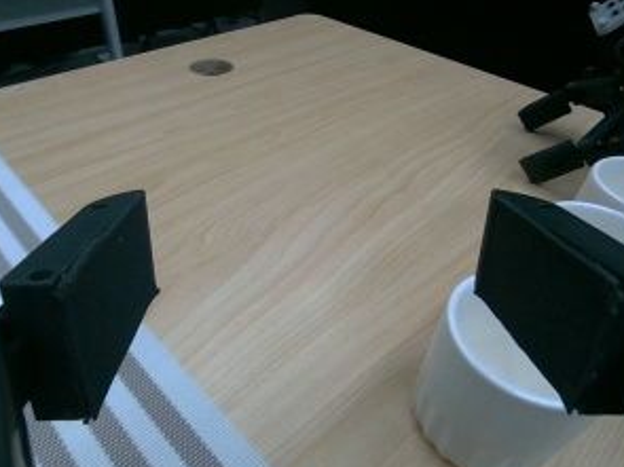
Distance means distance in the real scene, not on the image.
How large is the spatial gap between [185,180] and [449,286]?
0.21 meters

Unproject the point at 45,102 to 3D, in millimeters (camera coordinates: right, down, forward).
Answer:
(-259, -127, 429)

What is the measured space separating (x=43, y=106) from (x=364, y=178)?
1.030 ft

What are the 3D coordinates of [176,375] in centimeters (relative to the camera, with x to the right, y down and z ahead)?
(-6.7, 7.0, 22.3)

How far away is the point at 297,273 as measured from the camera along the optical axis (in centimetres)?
28.3

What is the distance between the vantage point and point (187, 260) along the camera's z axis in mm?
284

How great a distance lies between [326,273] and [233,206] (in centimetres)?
9.1

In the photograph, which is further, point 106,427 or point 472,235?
point 472,235

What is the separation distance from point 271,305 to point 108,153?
0.21 metres

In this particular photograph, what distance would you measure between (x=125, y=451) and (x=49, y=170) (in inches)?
9.59

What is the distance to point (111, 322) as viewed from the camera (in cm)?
8.2

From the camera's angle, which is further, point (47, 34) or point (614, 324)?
point (47, 34)

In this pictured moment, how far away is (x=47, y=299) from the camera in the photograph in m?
0.07

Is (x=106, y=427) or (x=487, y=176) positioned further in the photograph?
(x=487, y=176)

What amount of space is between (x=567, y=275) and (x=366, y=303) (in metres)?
0.19

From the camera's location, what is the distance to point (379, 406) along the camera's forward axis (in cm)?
22.1

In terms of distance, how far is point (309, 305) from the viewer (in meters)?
0.27

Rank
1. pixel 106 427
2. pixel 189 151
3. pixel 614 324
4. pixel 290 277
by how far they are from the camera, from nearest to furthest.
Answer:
1. pixel 614 324
2. pixel 106 427
3. pixel 290 277
4. pixel 189 151

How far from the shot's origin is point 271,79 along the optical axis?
1.658 feet

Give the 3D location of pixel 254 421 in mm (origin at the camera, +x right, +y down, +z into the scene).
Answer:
(-26, 87, 210)

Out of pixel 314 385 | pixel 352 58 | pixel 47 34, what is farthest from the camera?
pixel 47 34

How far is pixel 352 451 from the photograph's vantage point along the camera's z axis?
8.01 inches

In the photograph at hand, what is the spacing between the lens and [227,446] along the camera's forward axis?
19.9cm
